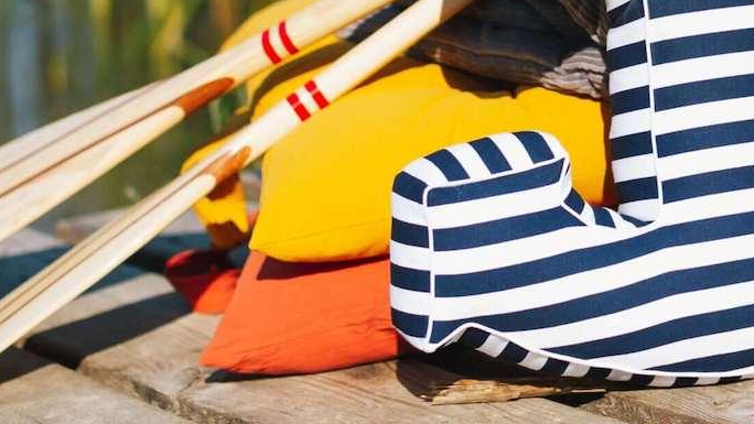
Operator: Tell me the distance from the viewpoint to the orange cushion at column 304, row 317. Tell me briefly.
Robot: 1.67 metres, roughly.
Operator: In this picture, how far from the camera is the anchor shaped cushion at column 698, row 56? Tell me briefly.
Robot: 1.60 metres or so.
